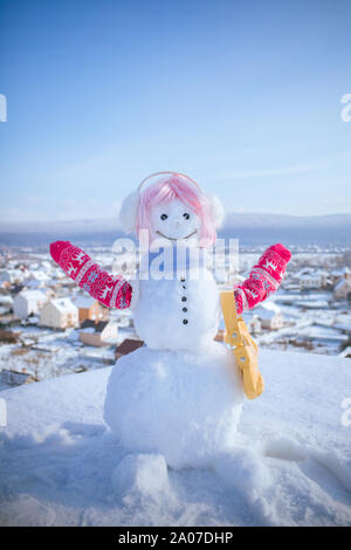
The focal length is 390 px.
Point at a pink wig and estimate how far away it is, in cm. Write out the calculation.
Pixel: (185, 197)
Opposite edges: (140, 193), (212, 217)
Span in pixels = √((212 - 140)² + (217 - 193)²) = 76 px
Real span ≈ 19.1 cm
Distance from the camera = focal length · real span / span in pixels = 390 · 19.1 / 76 = 98.0 cm
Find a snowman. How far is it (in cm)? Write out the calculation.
Pixel: (177, 341)
Opposite edges: (163, 172), (184, 467)
Span in pixels = √((184 - 163)² + (467 - 172)²) = 296 px
Real span ≈ 70.5 cm
Distance from the camera = focal length · real span / span in pixels = 390 · 70.5 / 296 = 92.9 cm
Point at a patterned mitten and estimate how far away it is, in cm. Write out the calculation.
Pixel: (91, 275)
Opposite edges: (50, 243), (129, 306)
Span in pixels = √((129 - 50)² + (306 - 243)²) = 101 px
Real span ≈ 25.5 cm
Distance from the camera = focal length · real span / span in pixels = 390 · 25.5 / 101 = 98.5 cm
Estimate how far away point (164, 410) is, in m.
0.878
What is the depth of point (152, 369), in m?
0.914
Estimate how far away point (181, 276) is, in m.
0.953
